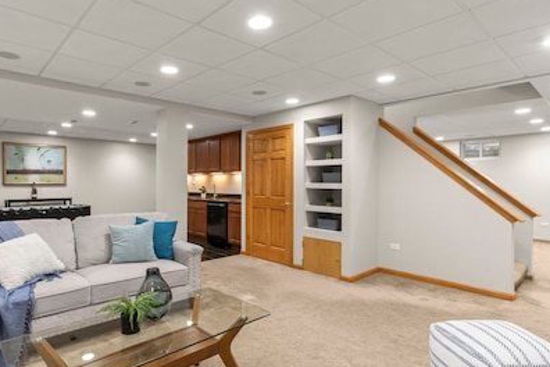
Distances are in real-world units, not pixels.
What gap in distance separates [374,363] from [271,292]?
1692 millimetres

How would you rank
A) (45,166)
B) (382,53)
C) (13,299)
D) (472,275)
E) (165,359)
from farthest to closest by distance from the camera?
(45,166) → (472,275) → (382,53) → (13,299) → (165,359)

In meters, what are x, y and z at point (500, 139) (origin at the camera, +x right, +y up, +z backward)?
(5.12, 1.01, -8.96)

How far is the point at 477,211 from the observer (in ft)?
15.2

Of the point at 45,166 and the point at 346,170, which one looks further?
the point at 45,166

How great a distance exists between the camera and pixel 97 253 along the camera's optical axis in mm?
3191

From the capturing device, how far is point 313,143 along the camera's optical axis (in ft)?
17.8

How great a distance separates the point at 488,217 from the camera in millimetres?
4547

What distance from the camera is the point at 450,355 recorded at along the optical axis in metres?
2.28

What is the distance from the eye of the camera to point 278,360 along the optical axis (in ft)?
8.39

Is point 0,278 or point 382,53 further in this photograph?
point 382,53

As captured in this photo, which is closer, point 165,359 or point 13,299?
point 165,359

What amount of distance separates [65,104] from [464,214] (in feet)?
17.9

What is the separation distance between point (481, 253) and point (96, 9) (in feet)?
15.7

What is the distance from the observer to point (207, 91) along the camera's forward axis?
4308 mm

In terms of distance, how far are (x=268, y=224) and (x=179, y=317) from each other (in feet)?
12.1

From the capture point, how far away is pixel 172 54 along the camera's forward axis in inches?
121

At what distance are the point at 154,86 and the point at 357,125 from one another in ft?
8.94

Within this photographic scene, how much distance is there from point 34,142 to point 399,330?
25.9ft

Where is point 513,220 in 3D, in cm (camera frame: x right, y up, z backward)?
(263, -42, -437)

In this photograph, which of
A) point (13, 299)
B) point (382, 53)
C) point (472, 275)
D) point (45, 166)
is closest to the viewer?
point (13, 299)

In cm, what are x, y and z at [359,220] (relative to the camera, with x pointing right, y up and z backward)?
(110, -51, -501)

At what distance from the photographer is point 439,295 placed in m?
4.39
